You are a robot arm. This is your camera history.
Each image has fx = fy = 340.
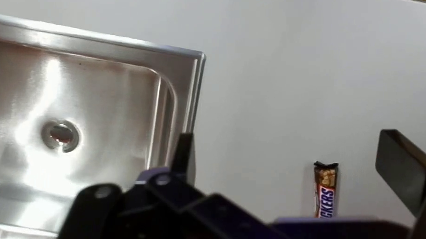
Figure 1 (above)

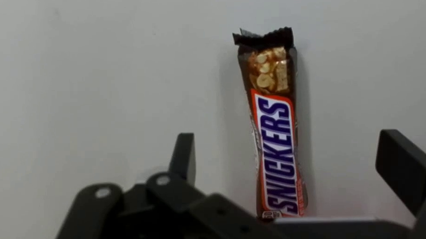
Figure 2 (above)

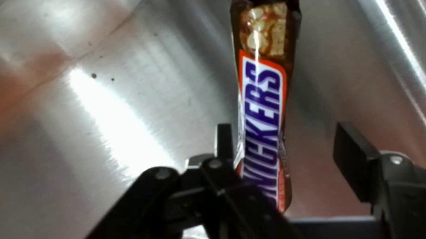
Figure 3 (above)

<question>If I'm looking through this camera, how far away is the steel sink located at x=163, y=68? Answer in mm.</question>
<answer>Approximately 184 millimeters.</answer>
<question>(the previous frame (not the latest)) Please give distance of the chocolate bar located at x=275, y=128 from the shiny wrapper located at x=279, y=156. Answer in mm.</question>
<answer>Approximately 17 millimeters.</answer>
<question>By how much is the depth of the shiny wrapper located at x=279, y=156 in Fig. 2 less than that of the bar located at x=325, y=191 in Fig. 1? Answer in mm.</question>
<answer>281 millimeters.</answer>
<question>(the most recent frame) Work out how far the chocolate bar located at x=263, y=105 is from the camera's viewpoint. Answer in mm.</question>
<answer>Approximately 154 millimeters.</answer>
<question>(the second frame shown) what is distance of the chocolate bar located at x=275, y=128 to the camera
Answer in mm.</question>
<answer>Approximately 194 millimeters.</answer>
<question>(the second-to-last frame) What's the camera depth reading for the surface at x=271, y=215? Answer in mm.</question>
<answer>Approximately 220 millimeters.</answer>
